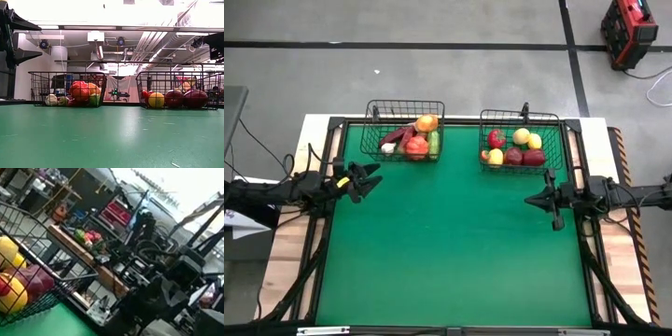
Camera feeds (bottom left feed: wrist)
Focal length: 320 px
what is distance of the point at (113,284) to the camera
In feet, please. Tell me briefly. I'd estimate 5.9 feet.
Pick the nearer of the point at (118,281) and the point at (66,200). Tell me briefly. It's the point at (118,281).
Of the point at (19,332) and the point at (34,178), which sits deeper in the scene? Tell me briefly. The point at (34,178) is more distant.
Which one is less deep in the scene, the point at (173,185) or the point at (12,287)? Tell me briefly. The point at (12,287) sits closer.
